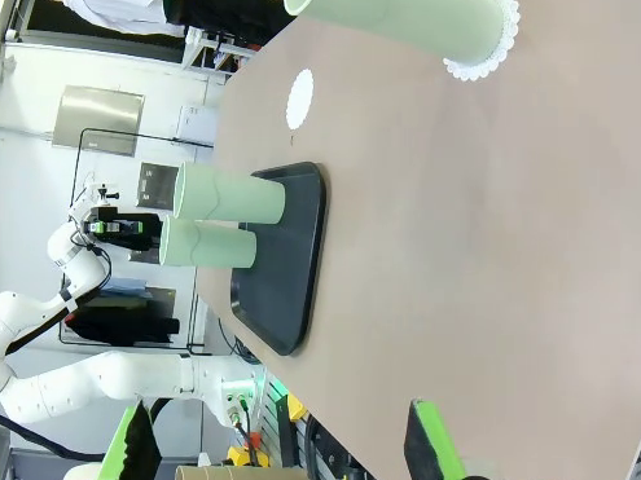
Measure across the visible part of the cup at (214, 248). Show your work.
Real size ≈ 16.2 cm
Endpoints: (160, 239), (254, 255)
Size in the image = √((254 - 160)² + (255 - 239)²) = 95 px
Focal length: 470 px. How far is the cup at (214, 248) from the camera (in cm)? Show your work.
Distance from the camera = focal length × real size / size in the image = 470 × 16.2 / 95 = 80.1 cm
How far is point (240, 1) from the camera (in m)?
2.198
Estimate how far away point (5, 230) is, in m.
3.911
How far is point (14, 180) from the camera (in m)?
3.858
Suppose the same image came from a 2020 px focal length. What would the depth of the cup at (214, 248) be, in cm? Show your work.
Distance from the camera = focal length × real size / size in the image = 2020 × 16.2 / 95 = 344.5 cm
